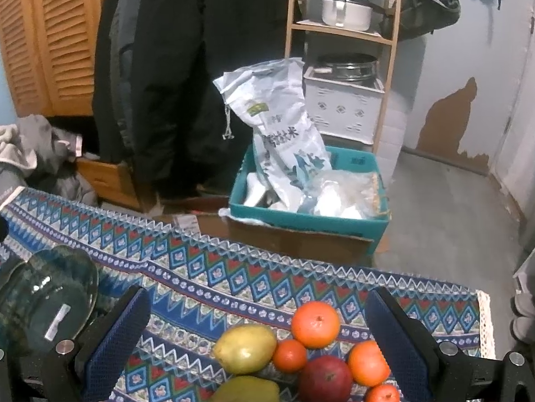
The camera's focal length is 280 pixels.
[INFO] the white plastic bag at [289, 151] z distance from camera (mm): 615
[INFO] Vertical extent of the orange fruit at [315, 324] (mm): 40
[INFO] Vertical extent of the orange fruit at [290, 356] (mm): 27
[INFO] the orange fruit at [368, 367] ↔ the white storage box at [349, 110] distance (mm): 635
